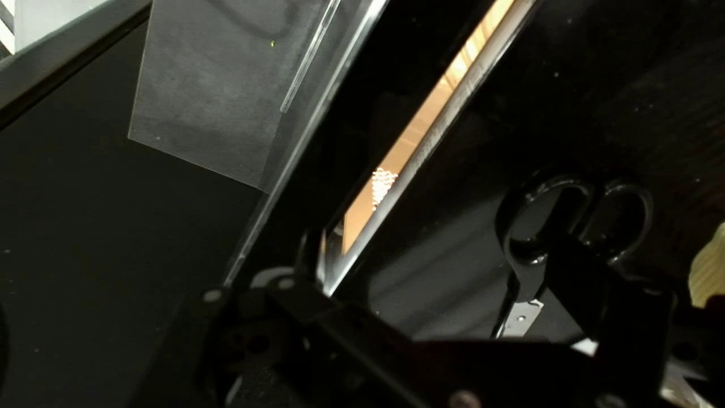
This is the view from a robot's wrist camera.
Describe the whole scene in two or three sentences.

The view shows dark, glossy surfaces crossed by a slanted metallic edge, with a narrow strip of light brown showing beside it. A pair of black-handled scissors lies on the right, and a flat grey panel is at the upper left. Dark mechanical parts, probably the gripper's, run along the bottom.

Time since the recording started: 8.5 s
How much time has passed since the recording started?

8.5 s

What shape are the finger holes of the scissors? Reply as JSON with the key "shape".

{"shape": "oval"}

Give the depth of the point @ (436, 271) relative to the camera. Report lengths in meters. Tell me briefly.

Roughly 0.204 metres.

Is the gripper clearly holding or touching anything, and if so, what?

Nothing that can be clearly seen

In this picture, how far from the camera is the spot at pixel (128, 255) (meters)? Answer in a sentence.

It's roughly 0.415 metres from the lens.

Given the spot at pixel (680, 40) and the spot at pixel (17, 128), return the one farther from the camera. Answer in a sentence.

It's the spot at pixel (17, 128).

